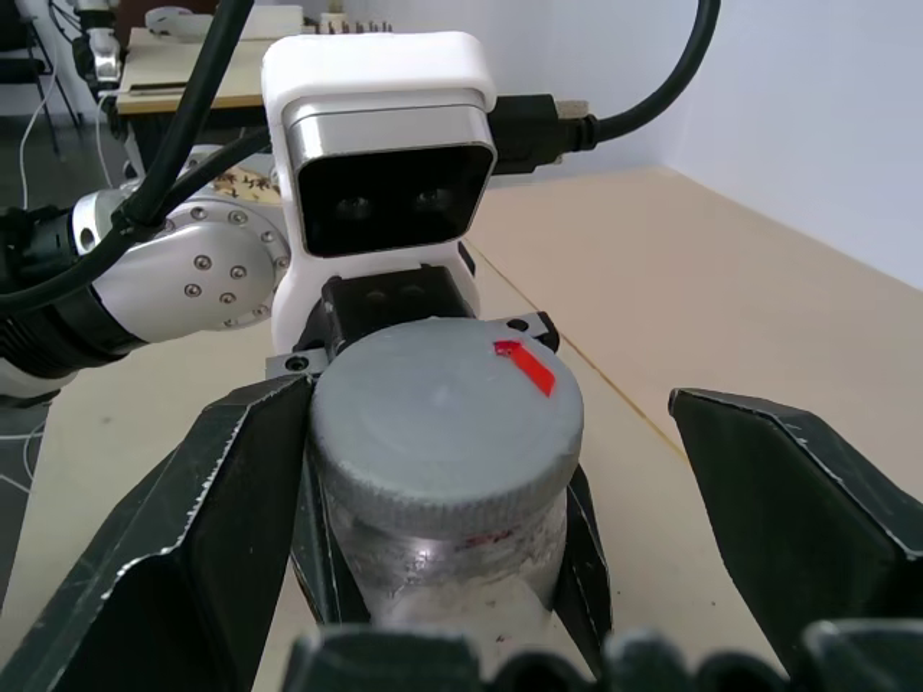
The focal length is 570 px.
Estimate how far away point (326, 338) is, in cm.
13.9
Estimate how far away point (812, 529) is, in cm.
6.6
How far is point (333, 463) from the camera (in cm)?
8.7
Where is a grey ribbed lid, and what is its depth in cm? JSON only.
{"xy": [440, 443], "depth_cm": 8.9}
